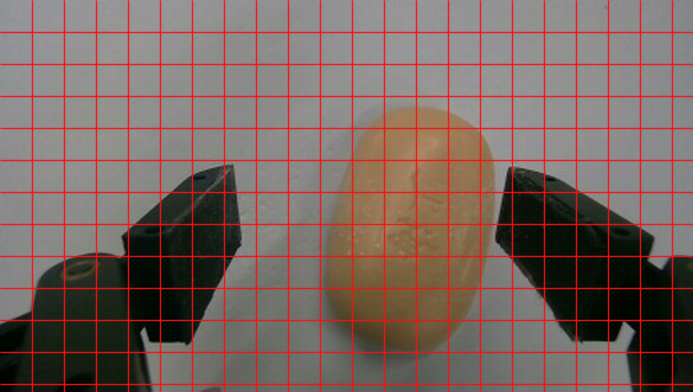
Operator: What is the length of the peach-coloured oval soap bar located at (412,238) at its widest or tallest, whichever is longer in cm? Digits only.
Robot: 9.0
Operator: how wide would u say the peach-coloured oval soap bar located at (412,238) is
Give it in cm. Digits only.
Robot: 5.7
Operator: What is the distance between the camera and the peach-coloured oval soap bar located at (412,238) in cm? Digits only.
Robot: 12.3
